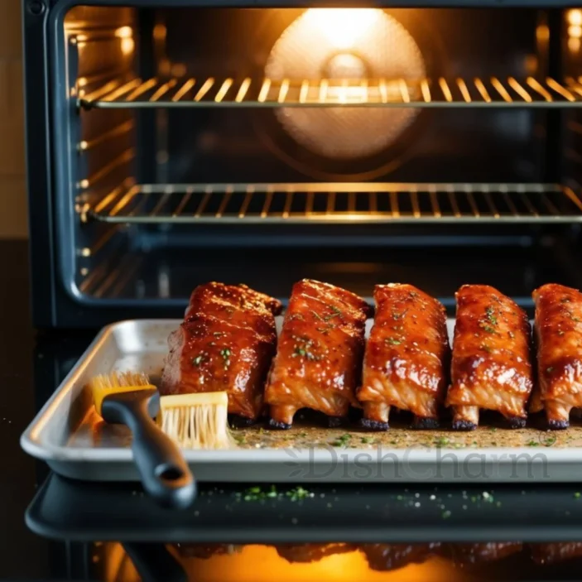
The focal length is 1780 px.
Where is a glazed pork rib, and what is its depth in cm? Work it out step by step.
Position in the image: (317, 353)
Opposite edges: (290, 427), (336, 288)
Apparent span = sqrt((336 - 290)^2 + (427 - 288)^2) = 146 px
Actual span: about 8.8 cm
Depth = focal length * actual span / apparent span = 1780 * 8.8 / 146 = 107.3 cm
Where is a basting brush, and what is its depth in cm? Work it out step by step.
Position in the image: (146, 436)
Opposite edges: (111, 373), (185, 506)
Apparent span = sqrt((185 - 111)^2 + (506 - 373)^2) = 152 px
Actual span: about 8.2 cm
Depth = focal length * actual span / apparent span = 1780 * 8.2 / 152 = 96.0 cm
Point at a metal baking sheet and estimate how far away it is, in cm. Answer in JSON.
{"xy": [443, 456], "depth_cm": 98.6}
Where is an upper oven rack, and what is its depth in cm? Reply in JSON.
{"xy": [352, 93], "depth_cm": 145.2}
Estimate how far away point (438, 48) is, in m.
1.481
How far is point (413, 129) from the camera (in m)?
1.508
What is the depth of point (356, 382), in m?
1.079
